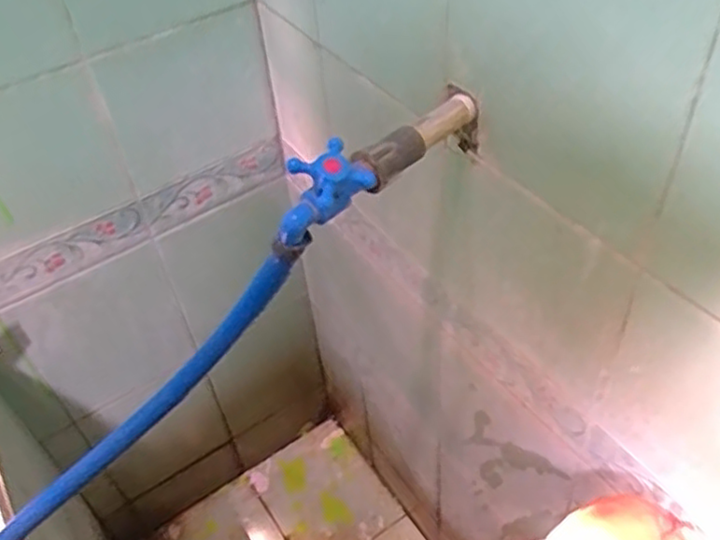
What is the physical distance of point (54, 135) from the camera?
86.4 cm

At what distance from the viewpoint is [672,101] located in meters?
0.386

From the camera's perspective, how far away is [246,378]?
1292mm

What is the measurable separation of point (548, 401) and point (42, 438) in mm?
782

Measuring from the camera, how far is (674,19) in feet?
1.186

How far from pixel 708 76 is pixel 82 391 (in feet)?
3.062

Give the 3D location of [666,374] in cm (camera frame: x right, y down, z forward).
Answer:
(21.8, 7.4, 49.7)

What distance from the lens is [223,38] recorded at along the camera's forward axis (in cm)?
87.6

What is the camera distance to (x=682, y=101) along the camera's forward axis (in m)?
0.382

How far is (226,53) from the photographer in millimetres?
898

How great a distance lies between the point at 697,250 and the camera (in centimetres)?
42.2

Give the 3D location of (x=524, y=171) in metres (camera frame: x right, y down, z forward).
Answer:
(0.123, -0.074, 0.522)

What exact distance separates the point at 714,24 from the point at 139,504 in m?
1.212

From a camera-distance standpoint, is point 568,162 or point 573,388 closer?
point 568,162

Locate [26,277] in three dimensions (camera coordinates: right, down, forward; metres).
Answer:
(-0.421, 0.009, 0.870)

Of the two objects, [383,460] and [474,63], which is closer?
[474,63]

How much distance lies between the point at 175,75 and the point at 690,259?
0.685 m

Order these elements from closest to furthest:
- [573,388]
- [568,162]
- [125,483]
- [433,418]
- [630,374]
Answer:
1. [568,162]
2. [630,374]
3. [573,388]
4. [433,418]
5. [125,483]

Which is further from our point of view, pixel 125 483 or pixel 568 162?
pixel 125 483

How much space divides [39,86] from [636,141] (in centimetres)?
64.3

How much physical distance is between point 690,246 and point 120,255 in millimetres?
723

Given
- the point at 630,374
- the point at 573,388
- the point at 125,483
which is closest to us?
the point at 630,374

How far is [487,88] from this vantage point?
0.513 m
